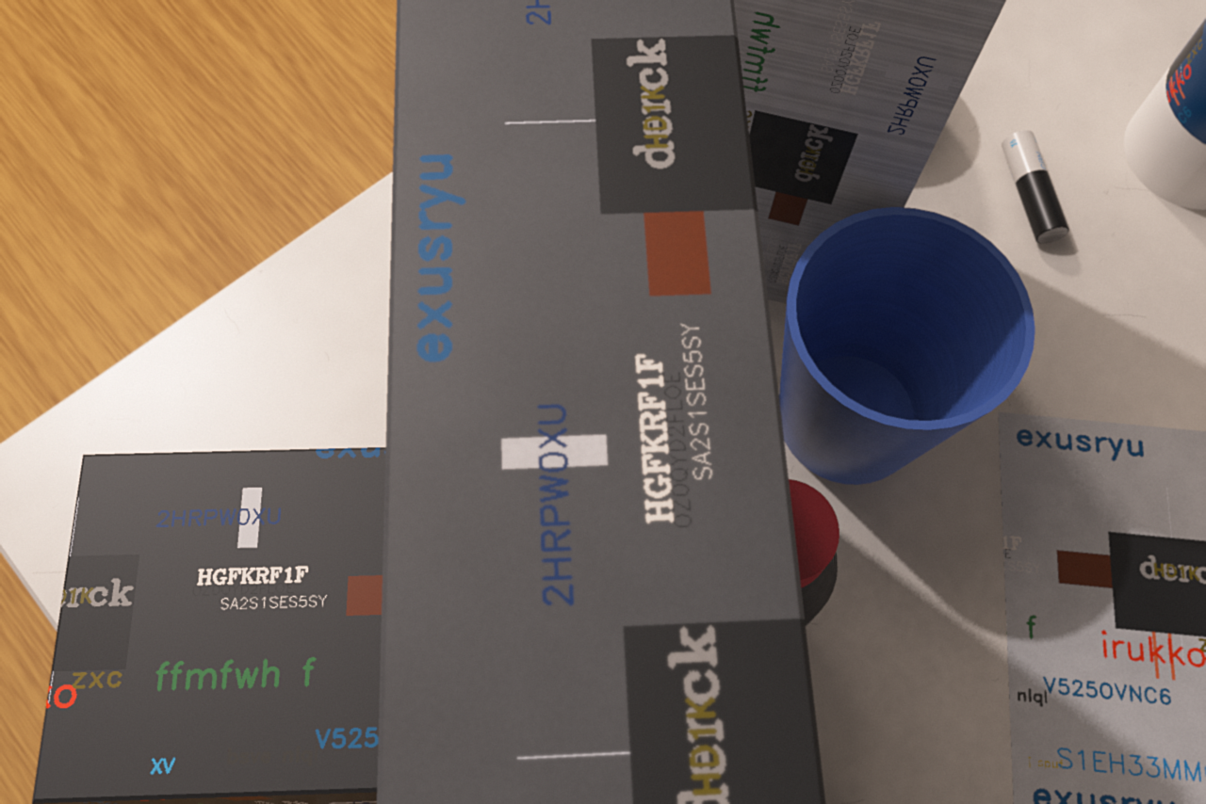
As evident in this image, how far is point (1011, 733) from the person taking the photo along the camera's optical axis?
420 millimetres

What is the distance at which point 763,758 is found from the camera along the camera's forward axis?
5.69 inches

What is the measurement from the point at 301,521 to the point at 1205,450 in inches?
15.02

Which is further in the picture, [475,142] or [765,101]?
[765,101]

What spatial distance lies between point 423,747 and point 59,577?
1.133 feet

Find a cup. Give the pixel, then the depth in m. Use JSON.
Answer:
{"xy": [897, 341], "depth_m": 0.453}

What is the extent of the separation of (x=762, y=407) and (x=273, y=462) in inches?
4.81

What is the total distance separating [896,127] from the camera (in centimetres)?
36.3

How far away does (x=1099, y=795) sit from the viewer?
412 mm

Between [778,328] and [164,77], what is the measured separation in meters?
1.010

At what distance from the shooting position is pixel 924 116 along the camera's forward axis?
354 millimetres

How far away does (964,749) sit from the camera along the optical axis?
418 millimetres

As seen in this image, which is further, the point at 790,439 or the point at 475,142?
the point at 790,439

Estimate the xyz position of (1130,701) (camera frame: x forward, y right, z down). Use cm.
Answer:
(42.5, 19.6, 11.2)

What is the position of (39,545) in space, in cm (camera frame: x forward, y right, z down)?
(44.0, -21.7, 5.5)

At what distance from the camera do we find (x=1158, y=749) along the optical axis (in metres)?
0.419

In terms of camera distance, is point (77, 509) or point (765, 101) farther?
point (765, 101)

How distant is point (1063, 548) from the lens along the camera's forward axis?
17.59 inches
